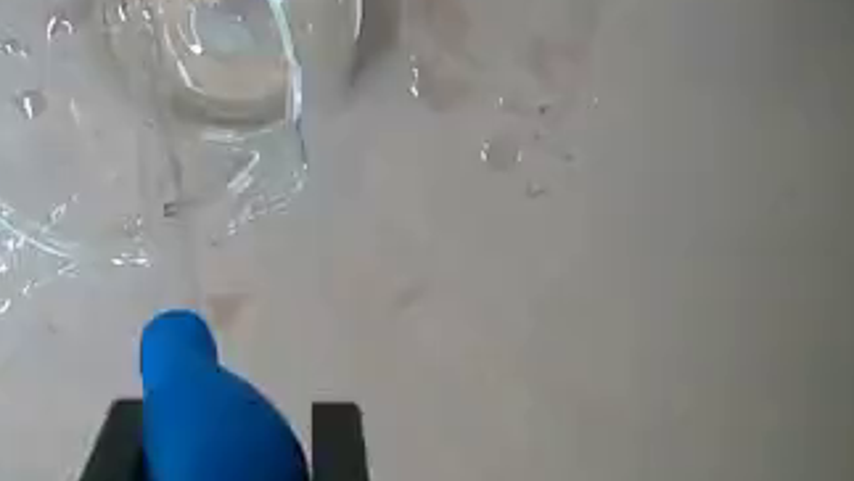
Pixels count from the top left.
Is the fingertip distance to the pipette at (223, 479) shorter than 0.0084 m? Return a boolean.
false
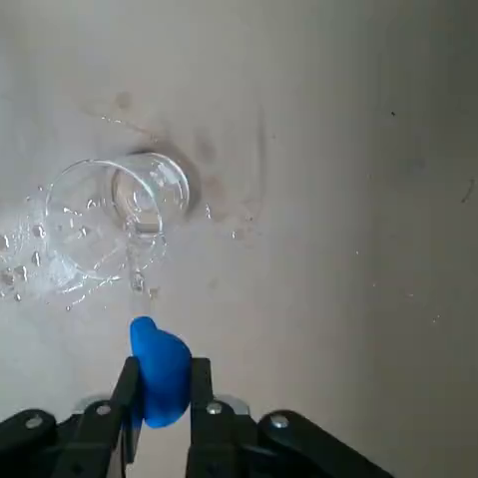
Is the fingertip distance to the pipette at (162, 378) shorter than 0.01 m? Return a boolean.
false
